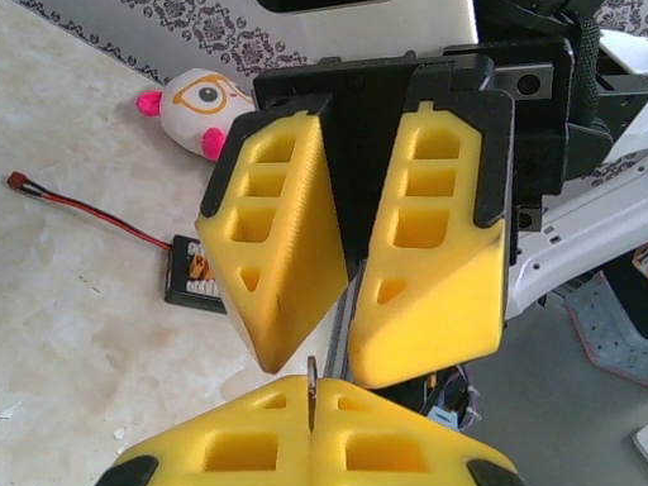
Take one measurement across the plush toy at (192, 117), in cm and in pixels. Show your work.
True span ≈ 9.7 cm
Edges: (173, 140), (227, 77)
Apparent span = √((227 - 173)² + (140 - 77)²) = 83 px
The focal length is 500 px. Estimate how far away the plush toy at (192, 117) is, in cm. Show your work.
Distance from the camera = focal length × true span / apparent span = 500 × 9.7 / 83 = 58.4 cm
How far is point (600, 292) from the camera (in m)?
0.737
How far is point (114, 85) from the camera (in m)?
0.603
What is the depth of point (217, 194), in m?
0.124
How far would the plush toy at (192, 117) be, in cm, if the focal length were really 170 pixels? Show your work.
Distance from the camera = focal length × true span / apparent span = 170 × 9.7 / 83 = 19.9 cm
